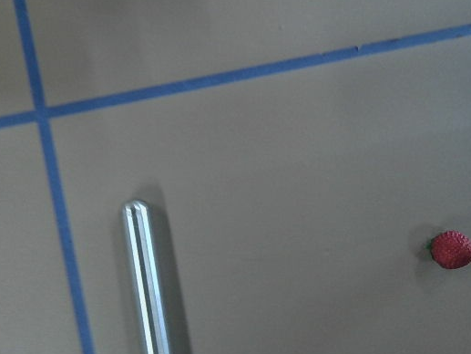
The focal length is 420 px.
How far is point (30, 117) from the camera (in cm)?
34.2
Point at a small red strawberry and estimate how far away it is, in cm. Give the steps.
Position in the image: (454, 250)
Edge pixels: (444, 233), (461, 267)
Size in the image = √((461 − 444)² + (267 − 233)²) = 38 px
Actual size ≈ 2.9 cm
Distance = focal length × actual size ÷ size in the image = 420 × 2.9 ÷ 38 = 32.1 cm
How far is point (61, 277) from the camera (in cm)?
34.2
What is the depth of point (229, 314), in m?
0.348
